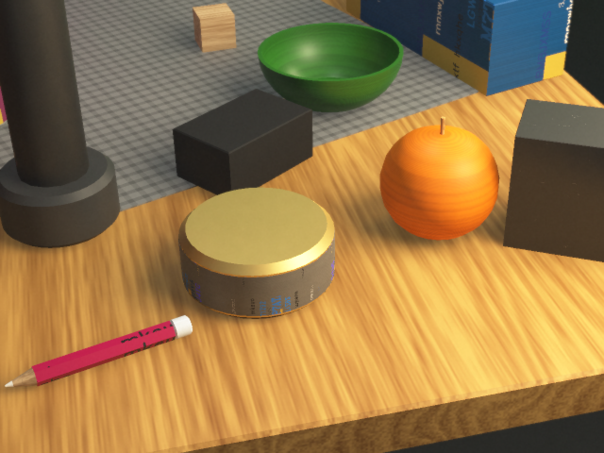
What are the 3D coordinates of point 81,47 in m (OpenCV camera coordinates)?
(-0.184, -0.149, 0.841)

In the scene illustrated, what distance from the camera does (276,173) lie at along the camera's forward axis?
65.3 centimetres

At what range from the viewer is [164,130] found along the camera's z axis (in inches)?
28.06

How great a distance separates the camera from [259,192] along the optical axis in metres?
0.574

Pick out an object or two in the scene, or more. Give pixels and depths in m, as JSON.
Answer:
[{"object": "can", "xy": [257, 252], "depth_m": 0.523}, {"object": "bowl", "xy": [330, 61], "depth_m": 0.776}]

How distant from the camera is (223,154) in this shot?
614 mm

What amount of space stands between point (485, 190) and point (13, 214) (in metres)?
0.269

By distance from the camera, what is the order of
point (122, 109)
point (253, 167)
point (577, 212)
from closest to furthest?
point (577, 212)
point (253, 167)
point (122, 109)

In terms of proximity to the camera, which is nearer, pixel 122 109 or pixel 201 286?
pixel 201 286

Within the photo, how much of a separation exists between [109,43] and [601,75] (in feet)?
5.922

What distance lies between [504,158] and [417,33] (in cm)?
17.9

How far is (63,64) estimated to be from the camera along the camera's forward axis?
55.2 centimetres

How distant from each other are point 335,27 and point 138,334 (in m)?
0.353

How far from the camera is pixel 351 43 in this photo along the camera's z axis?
774mm

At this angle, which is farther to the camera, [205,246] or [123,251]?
[123,251]

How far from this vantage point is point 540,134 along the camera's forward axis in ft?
1.794

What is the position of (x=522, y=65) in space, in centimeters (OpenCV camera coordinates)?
(16.5, -12.0, 75.3)

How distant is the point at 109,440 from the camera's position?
1.510 ft
